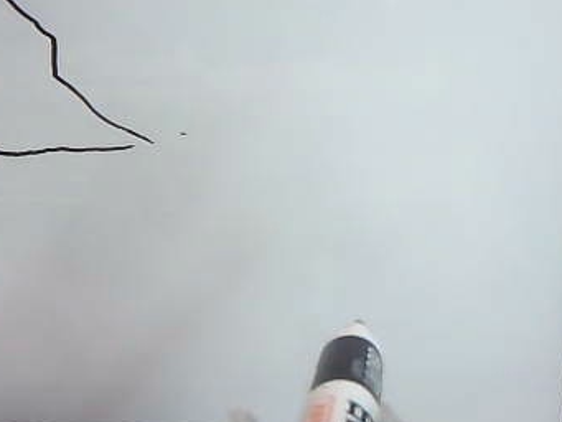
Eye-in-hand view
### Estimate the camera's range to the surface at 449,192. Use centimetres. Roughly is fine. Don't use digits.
thirty-seven centimetres

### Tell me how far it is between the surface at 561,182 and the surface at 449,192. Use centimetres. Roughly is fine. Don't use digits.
six centimetres

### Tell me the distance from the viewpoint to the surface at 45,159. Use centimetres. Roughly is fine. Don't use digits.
forty centimetres

